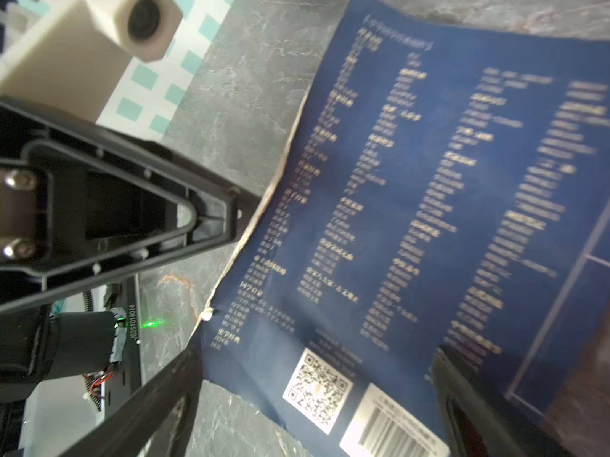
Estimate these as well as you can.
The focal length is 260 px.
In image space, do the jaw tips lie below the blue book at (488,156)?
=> Yes
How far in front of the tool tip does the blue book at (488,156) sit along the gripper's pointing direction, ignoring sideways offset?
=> 51 mm
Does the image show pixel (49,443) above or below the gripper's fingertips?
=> Below
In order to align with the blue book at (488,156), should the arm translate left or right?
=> Right
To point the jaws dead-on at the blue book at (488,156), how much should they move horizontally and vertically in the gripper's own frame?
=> Right: 74 mm, up: 62 mm
